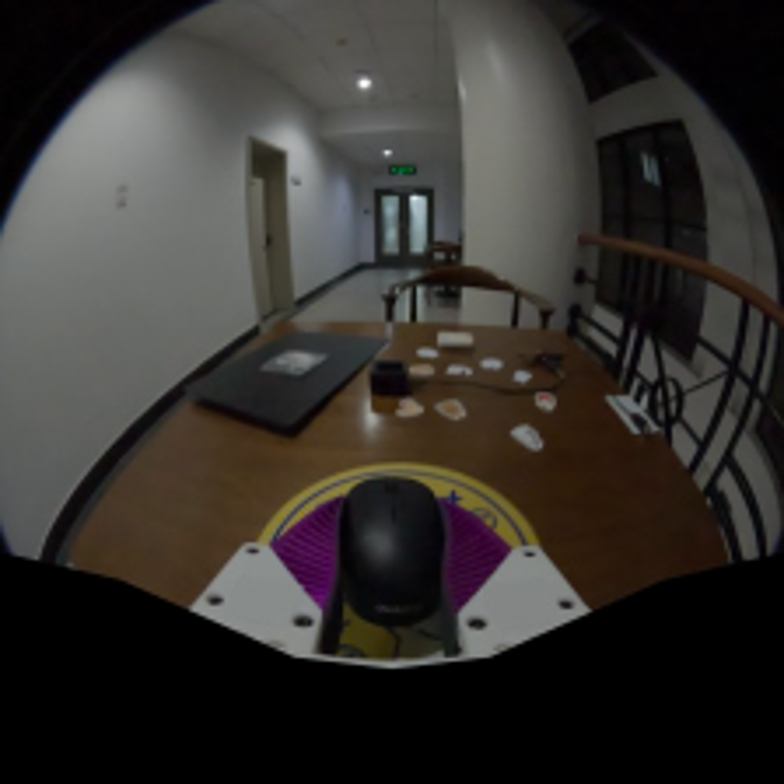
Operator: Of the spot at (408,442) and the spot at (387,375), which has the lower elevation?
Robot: the spot at (408,442)
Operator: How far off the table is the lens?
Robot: approximately 21.0 cm
